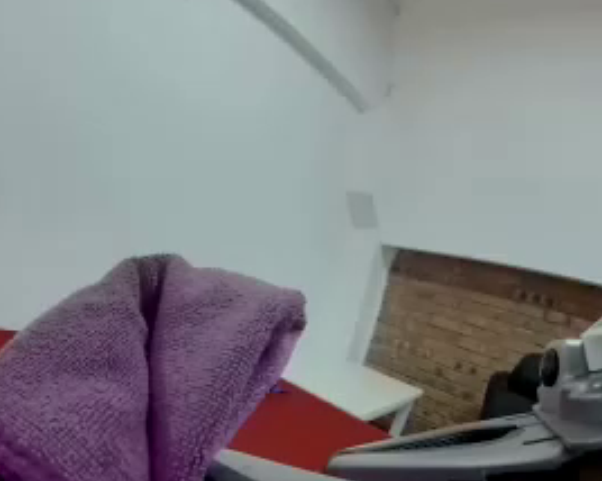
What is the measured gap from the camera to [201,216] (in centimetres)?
120.4

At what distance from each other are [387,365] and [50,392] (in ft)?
7.279

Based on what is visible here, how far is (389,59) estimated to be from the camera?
7.471 ft

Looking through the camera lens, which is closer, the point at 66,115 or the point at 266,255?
the point at 66,115

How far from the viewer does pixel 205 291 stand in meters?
0.105

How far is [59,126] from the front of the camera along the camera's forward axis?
2.482 feet

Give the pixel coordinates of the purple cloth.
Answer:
(149, 383)

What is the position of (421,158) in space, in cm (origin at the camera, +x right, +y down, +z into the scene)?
(68.5, -45.5, 204.3)

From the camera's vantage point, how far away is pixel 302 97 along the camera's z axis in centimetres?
163.0

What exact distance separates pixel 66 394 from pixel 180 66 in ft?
4.091

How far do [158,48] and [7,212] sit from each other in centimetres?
72.5

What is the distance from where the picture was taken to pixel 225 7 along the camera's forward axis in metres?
1.218

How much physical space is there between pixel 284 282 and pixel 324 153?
68.1 cm

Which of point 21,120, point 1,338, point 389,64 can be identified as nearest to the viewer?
point 1,338

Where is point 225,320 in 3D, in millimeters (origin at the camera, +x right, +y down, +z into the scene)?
(-22, 24, 100)

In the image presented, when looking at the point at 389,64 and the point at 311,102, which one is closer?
the point at 311,102

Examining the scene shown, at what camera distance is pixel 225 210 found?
130.0cm

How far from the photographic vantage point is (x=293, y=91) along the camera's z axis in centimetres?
157.3
